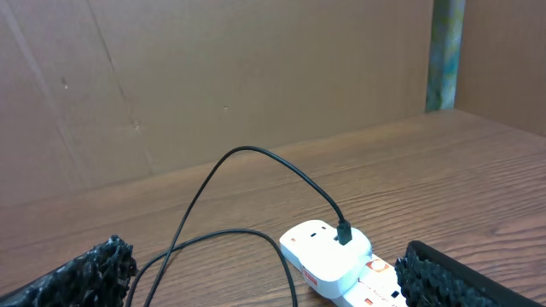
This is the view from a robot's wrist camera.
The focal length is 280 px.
> From this vantage point, how far off is the black plug at (343, 232) in cm?
26.3 centimetres
> I want to know how far point (115, 185) is from the camera. Measure in cm.
61.3 centimetres
> Determine the distance from point (415, 170) to the black plug at (343, 232). Measure in cm.
27.3 centimetres
> I'm trying to tell which is farther from the camera, point (415, 170) or point (179, 142).
point (179, 142)
> Depth to point (427, 257), please. Measure in cm.
8.1 centimetres
> Point (415, 168) and point (383, 147): which of them is farther from the lens?
point (383, 147)
> how far is it point (179, 142) to point (415, 168)
Measure in cm.
47.5 centimetres
> depth of point (139, 166)
Measure in cm.
62.1 centimetres
